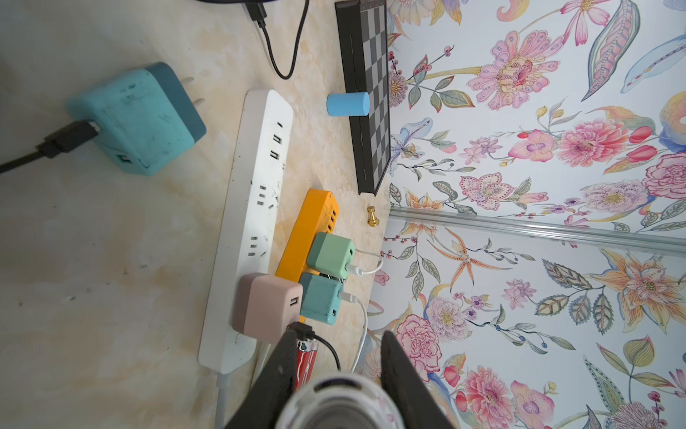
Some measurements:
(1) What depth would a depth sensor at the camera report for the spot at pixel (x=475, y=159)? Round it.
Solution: 68 centimetres
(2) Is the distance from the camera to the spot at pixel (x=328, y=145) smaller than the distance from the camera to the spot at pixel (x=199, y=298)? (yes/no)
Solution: no
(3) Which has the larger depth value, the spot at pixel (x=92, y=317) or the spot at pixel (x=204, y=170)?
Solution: the spot at pixel (x=204, y=170)
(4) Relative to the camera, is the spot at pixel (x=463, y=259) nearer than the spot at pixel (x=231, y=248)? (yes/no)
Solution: no
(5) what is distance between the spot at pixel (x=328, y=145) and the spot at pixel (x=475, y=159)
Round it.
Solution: 51 centimetres
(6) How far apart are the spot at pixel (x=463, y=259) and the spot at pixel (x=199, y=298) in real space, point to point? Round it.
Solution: 83 centimetres
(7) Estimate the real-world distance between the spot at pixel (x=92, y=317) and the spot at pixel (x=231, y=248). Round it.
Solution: 8 centimetres
